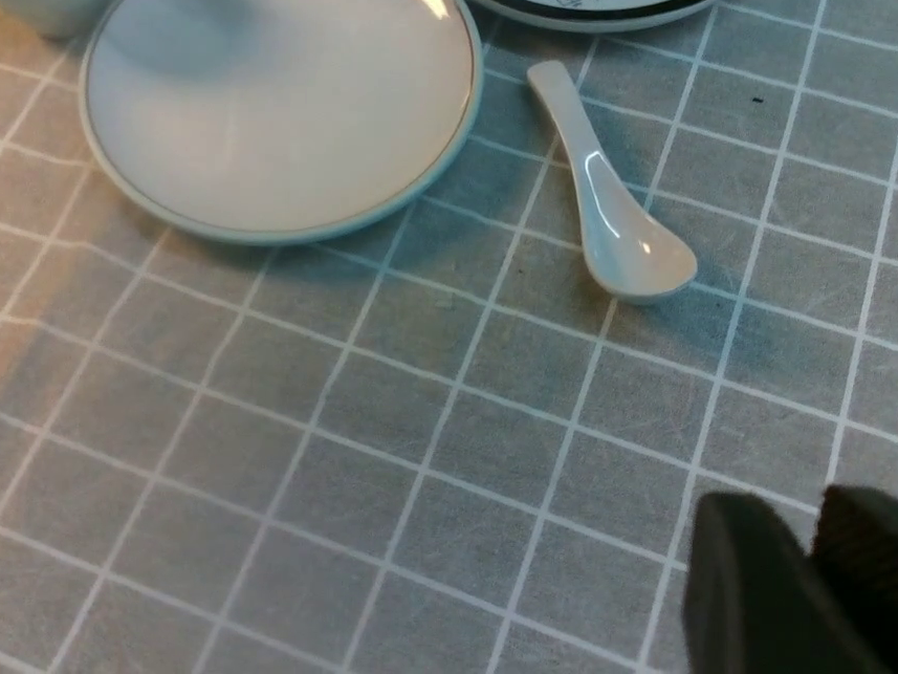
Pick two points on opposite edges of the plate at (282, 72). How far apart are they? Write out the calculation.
Actual size ~ 18.0 cm
Opposite edges: (82, 83), (480, 83)
Apparent size = 480 - 82 = 398 px
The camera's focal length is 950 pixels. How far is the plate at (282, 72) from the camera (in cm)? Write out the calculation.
Distance = focal length * actual size / apparent size = 950 * 18.0 / 398 = 43.0 cm
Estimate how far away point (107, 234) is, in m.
0.42
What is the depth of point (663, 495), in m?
0.36
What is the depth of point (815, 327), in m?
0.39
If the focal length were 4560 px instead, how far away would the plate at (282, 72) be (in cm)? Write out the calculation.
Distance = focal length * actual size / apparent size = 4560 * 18.0 / 398 = 206.2 cm
